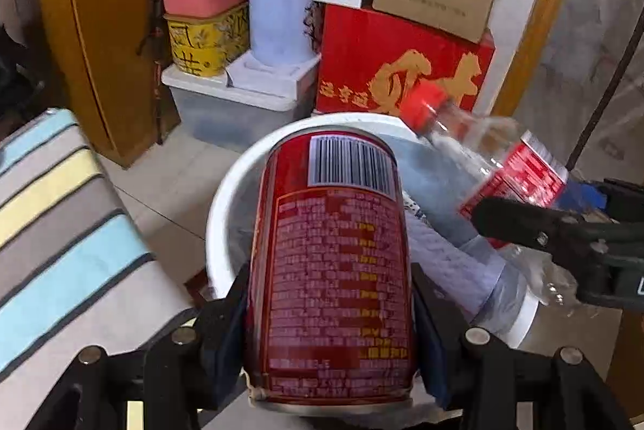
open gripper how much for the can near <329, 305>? Probably around 47 mm.
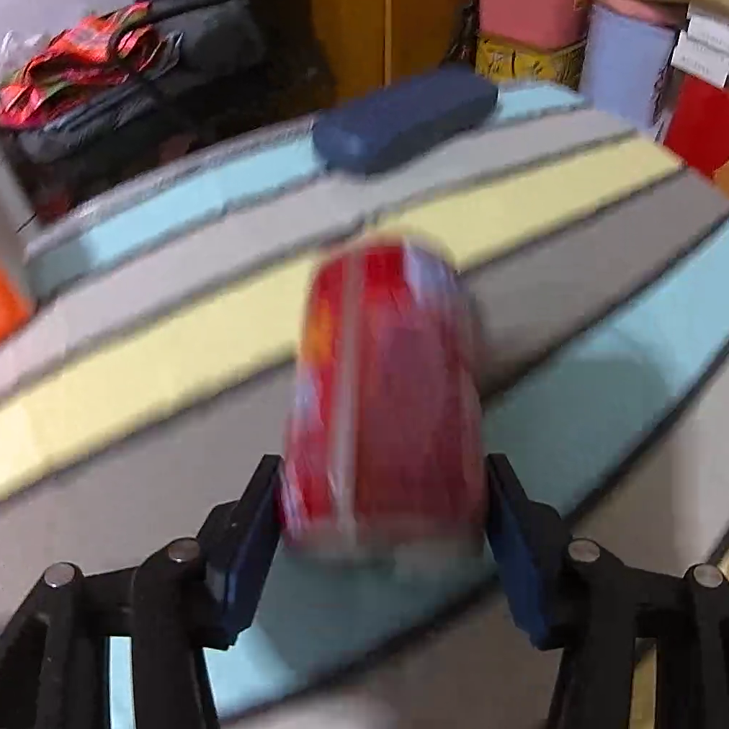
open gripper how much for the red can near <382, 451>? Probably around 49 mm.
